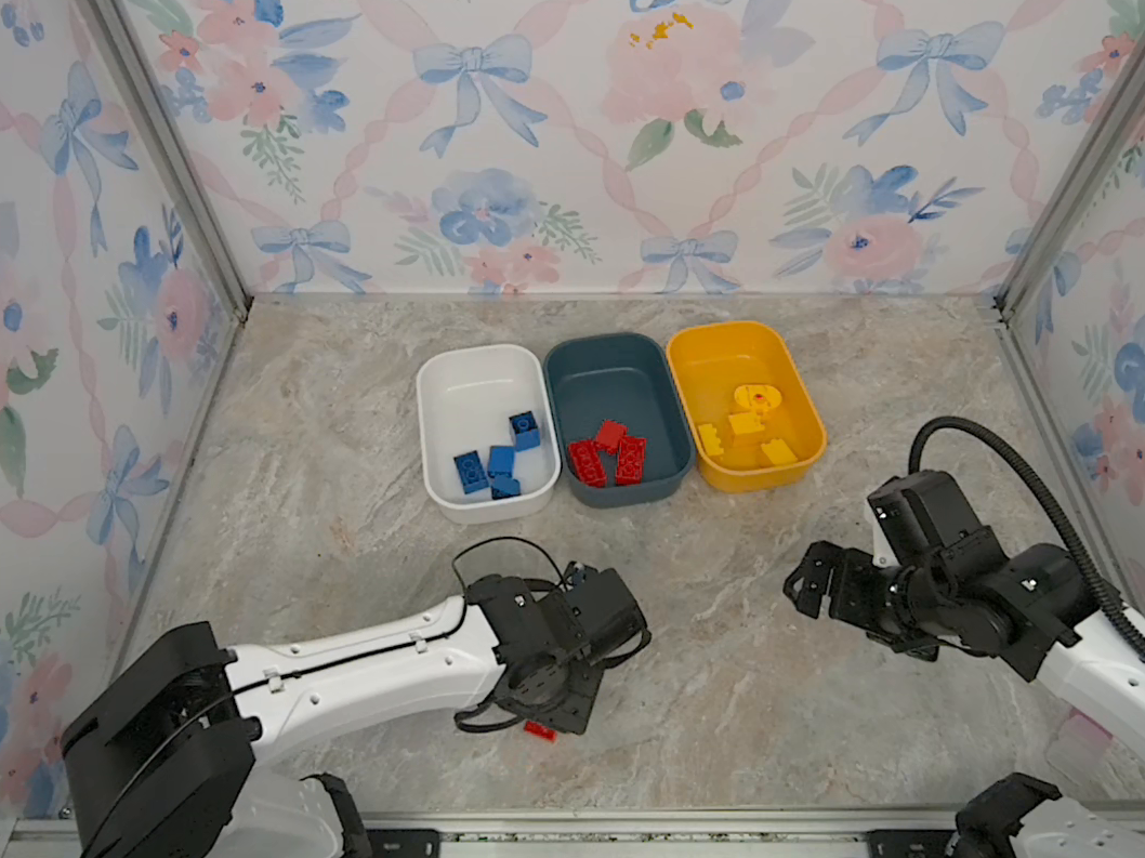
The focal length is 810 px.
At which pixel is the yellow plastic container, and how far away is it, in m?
(752, 419), 1.052 m
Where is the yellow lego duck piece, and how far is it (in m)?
(753, 403), 1.070 m
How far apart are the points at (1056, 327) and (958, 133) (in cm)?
34.9
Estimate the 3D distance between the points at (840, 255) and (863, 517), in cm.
41.9
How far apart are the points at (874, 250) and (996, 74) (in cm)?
29.0
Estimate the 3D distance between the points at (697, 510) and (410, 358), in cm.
46.2
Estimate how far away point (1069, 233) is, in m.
1.135
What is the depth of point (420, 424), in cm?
100.4
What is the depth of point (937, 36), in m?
0.958
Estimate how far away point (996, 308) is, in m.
1.259
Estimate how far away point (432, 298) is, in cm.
123.9
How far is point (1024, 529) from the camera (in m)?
0.991
